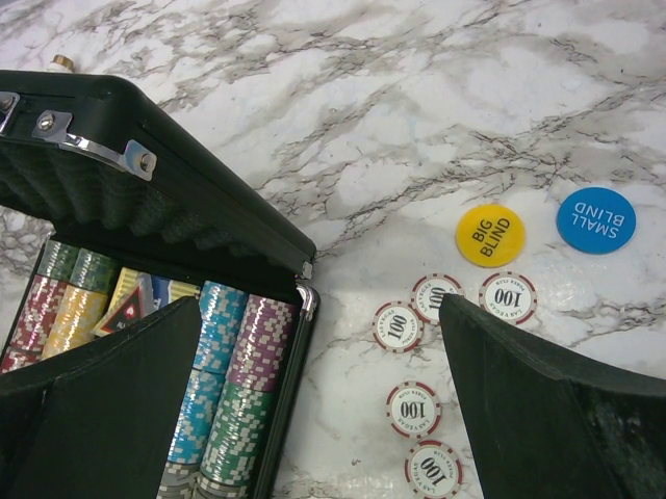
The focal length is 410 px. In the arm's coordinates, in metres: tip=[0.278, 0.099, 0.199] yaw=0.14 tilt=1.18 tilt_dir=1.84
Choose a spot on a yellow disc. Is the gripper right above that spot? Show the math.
Yellow disc: at (491, 231)
Going straight down, the gripper lands at: (399, 341)
Gap right in the image ≈ 0.077 m
Gap up in the image ≈ 0.080 m
Image right, in the arm's axes = (cos(yaw), sin(yaw)) = (cos(0.14), sin(0.14)) = (0.990, 0.140)
Image up, in the arm's axes = (-sin(yaw), cos(yaw)) = (-0.140, 0.990)
Move = gap right · image right + gap up · image up = 0.077 · (0.990, 0.140) + 0.080 · (-0.140, 0.990) = (0.065, 0.090) m
Goal = tip + move = (0.278, 0.099) + (0.065, 0.090) = (0.343, 0.189) m
Length of the move = √(0.065² + 0.090²) = 0.111 m
Lined up (within 0.02 m)? 0.111 ≥ 0.02, so no
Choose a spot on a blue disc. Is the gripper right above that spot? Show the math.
Blue disc: at (595, 217)
Going straight down, the gripper lands at: (399, 341)
Gap right in the image ≈ 0.149 m
Gap up in the image ≈ 0.081 m
Image right, in the arm's axes = (cos(yaw), sin(yaw)) = (cos(0.14), sin(0.14)) = (0.990, 0.140)
Image up, in the arm's axes = (-sin(yaw), cos(yaw)) = (-0.140, 0.990)
Move = gap right · image right + gap up · image up = 0.149 · (0.990, 0.140) + 0.081 · (-0.140, 0.990) = (0.136, 0.101) m
Goal = tip + move = (0.278, 0.099) + (0.136, 0.101) = (0.414, 0.200) m
Length of the move = √(0.136² + 0.101²) = 0.169 m
Lined up (within 0.02 m)? 0.169 ≥ 0.02, so no
